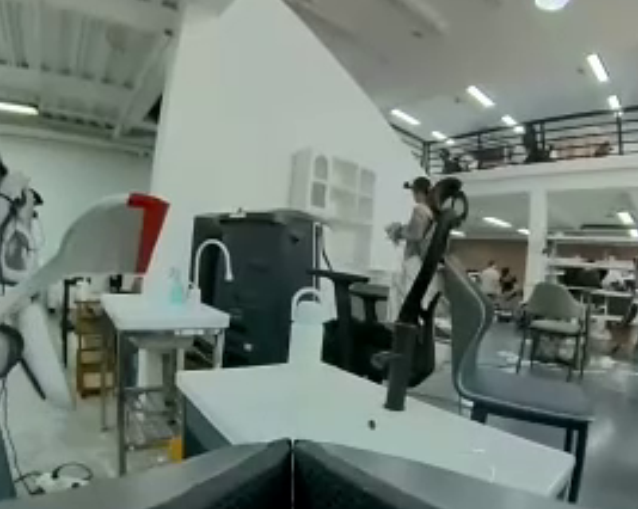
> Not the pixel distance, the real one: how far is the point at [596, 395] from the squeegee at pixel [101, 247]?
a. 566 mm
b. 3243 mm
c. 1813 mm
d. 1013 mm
b
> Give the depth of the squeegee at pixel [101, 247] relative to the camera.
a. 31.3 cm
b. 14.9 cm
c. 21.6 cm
b
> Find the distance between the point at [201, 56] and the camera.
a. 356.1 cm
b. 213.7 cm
b
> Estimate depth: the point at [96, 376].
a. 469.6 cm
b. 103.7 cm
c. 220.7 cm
c
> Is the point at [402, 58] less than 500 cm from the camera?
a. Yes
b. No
b
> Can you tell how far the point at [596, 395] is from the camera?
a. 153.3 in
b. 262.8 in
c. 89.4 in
c
